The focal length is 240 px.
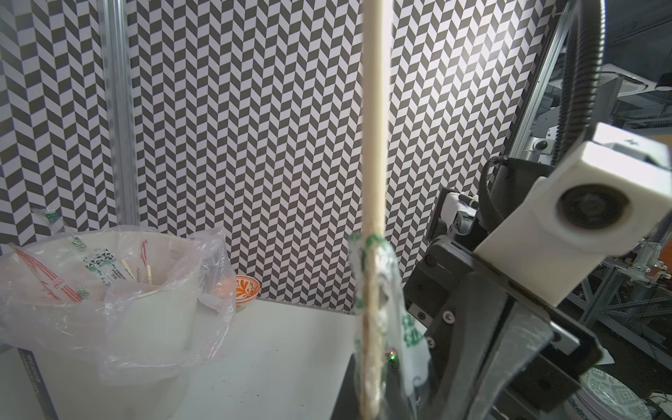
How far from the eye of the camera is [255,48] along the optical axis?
539mm

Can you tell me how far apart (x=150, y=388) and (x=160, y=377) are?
0.063m

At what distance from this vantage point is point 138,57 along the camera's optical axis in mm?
524

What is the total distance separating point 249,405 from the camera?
1.390 feet

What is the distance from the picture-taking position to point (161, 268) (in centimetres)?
39.2

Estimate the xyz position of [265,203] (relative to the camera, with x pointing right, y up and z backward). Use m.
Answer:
(-0.253, 0.057, -0.653)

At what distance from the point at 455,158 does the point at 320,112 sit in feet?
1.243

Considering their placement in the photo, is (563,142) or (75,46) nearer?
(563,142)

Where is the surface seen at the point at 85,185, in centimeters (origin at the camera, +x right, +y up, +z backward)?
(-59.4, 8.4, -51.3)

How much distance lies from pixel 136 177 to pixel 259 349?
0.516m

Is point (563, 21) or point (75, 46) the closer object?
point (75, 46)

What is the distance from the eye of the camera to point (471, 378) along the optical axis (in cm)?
9.3

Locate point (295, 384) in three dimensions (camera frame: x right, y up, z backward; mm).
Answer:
(-127, -303, -479)

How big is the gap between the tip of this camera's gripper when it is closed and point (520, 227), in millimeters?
101

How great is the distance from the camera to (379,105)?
4.9 centimetres

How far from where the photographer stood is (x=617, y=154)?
89 millimetres

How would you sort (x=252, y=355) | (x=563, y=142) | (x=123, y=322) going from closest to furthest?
(x=563, y=142) < (x=123, y=322) < (x=252, y=355)

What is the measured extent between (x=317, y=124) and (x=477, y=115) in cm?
41.7

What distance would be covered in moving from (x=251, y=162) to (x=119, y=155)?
0.952 feet

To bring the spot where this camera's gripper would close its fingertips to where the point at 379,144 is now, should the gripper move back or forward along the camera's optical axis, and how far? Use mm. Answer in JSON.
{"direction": "back", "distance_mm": 44}

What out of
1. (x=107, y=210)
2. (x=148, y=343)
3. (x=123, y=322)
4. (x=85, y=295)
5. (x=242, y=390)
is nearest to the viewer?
(x=123, y=322)

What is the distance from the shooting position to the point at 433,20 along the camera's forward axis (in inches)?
21.49

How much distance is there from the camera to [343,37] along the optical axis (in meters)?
0.544

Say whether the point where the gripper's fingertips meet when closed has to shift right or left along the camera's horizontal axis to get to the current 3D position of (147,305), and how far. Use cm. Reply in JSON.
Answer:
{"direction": "left", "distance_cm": 24.5}

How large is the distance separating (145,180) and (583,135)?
2.702ft

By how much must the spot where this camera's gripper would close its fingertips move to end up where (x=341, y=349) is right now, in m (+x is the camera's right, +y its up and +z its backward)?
(-0.039, -0.239, -0.494)

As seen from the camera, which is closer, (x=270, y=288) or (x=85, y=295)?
(x=85, y=295)
